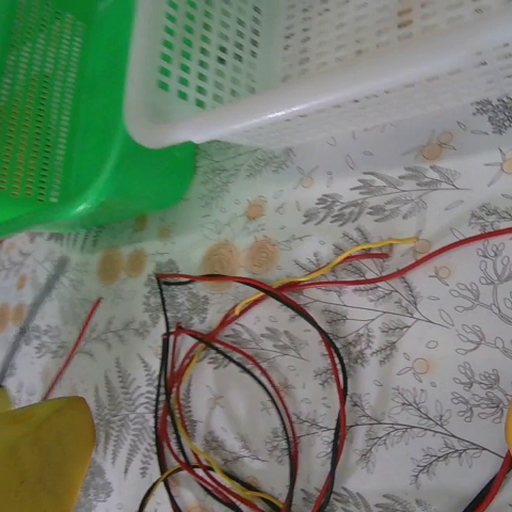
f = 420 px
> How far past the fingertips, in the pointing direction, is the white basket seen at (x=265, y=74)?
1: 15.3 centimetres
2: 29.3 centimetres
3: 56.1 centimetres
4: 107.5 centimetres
2
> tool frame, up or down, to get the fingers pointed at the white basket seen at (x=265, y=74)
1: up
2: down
1
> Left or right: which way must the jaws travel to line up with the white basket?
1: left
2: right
1
